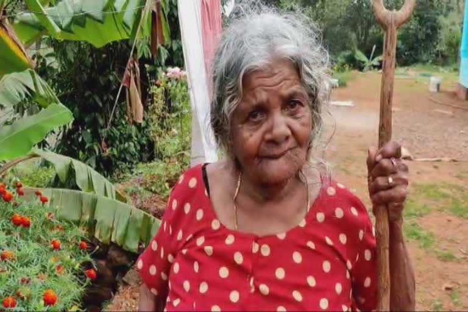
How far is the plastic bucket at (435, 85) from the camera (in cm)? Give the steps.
Opposite edges: (434, 76), (434, 92)
Real span ≈ 32.0 cm
Apparent span = 92 - 76 = 16 px
Focal length ≈ 590 px
Depth = focal length × real span / apparent span = 590 × 32.0 / 16 = 1180.0 cm
